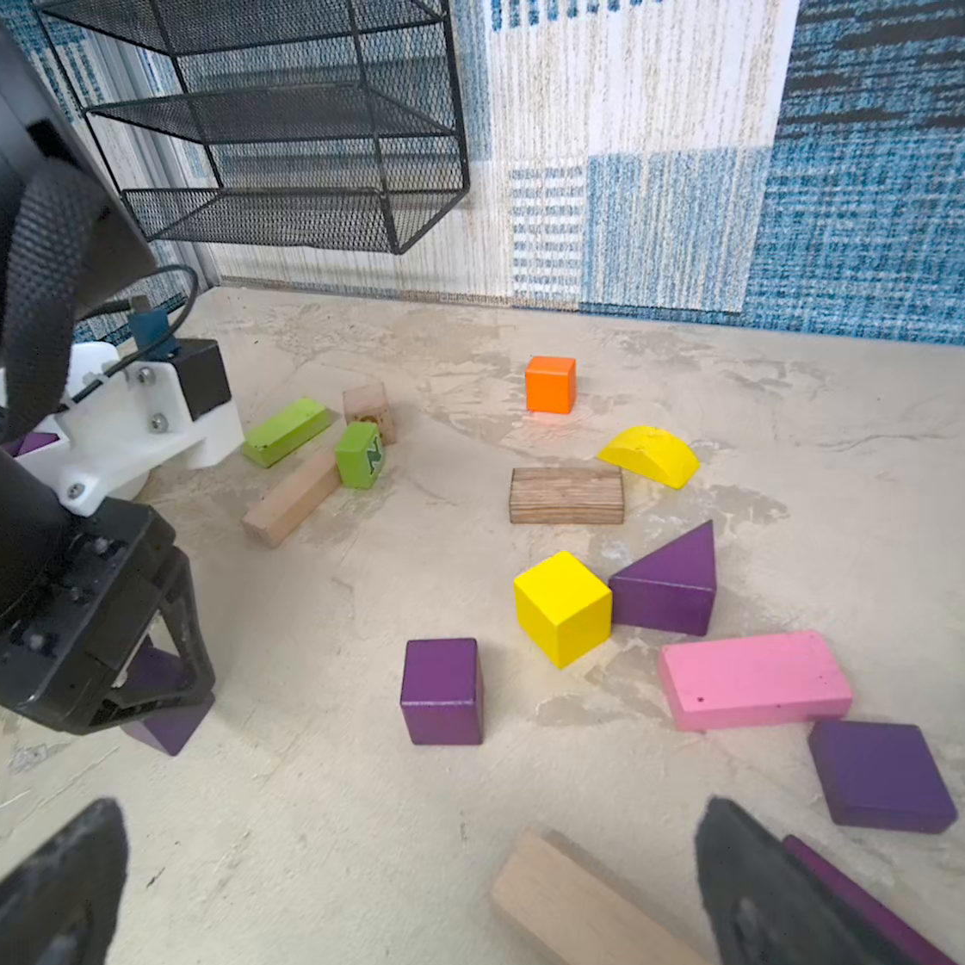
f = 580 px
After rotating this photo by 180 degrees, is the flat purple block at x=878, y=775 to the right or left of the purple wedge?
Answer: Left.
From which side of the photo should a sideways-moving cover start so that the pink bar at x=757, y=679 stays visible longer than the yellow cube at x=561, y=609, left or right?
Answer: Left.
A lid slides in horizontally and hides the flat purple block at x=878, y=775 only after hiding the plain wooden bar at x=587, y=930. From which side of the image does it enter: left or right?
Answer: Left.
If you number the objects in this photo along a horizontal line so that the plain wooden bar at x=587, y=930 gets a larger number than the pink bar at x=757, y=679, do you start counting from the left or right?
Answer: Right.
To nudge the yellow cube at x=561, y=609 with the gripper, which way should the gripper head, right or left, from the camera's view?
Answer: Right.
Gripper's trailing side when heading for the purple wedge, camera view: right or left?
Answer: Left.
